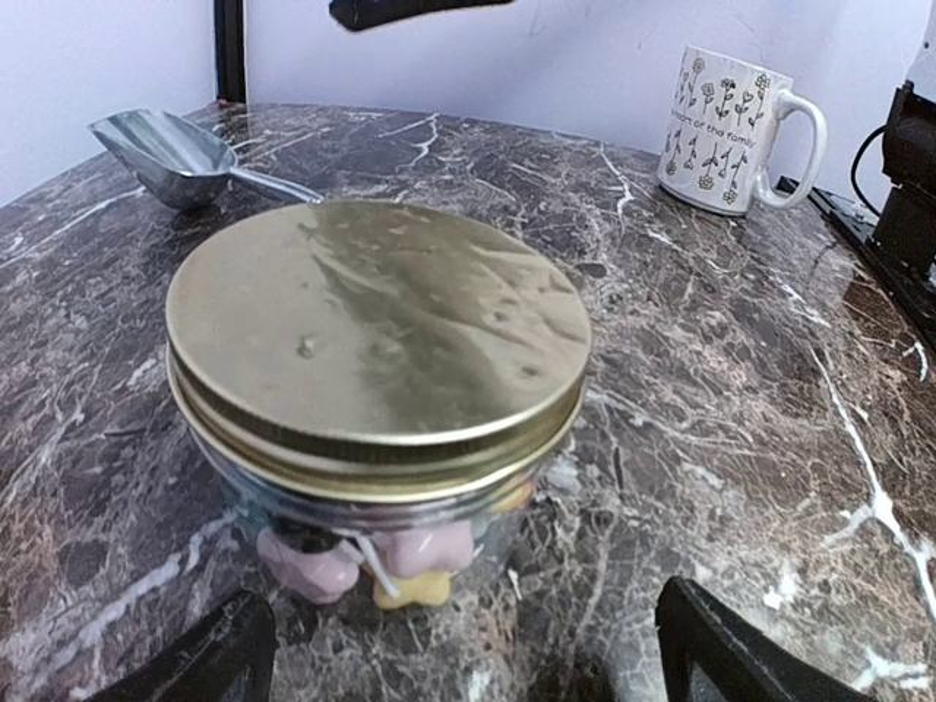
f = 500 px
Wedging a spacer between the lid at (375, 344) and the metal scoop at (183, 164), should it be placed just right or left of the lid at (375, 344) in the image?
left

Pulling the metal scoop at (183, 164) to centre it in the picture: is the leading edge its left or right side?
right

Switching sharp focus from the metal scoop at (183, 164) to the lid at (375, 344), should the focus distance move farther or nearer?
nearer

